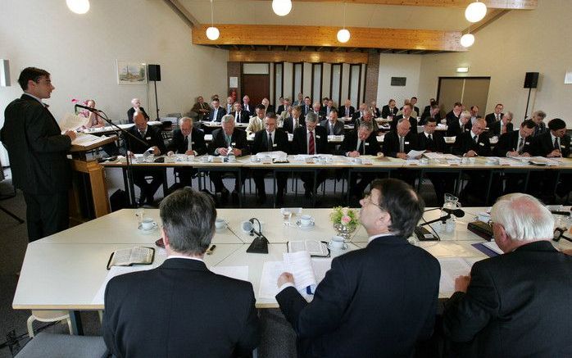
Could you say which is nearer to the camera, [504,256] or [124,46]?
[504,256]

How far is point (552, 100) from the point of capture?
8227 millimetres

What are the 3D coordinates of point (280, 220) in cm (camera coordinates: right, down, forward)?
(-4, 33, 275)

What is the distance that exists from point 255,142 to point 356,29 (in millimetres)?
7296

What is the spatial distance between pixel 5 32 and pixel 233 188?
474 centimetres

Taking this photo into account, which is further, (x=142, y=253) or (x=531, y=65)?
(x=531, y=65)

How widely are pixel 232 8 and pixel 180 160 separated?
7.74m

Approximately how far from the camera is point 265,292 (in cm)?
181

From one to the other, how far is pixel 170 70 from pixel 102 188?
832cm

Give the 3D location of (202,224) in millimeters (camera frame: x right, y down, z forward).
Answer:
(-307, 169, 1284)

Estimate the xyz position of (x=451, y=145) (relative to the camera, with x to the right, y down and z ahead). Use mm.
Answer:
(3297, -668, 6914)

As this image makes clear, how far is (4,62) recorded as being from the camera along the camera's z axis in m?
5.85

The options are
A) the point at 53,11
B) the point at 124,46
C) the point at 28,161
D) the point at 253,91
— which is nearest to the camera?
the point at 28,161

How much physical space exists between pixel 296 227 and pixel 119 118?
763 centimetres

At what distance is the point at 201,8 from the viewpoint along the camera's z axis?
35.0 ft

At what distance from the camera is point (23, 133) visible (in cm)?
282

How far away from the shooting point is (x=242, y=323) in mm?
1190

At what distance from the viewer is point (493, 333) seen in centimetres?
139

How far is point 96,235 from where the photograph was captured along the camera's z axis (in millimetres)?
2422

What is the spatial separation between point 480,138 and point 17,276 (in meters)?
6.70

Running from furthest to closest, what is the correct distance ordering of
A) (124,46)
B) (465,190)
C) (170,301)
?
(124,46) → (465,190) → (170,301)

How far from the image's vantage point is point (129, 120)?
28.2 feet

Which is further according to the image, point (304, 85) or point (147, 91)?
point (304, 85)
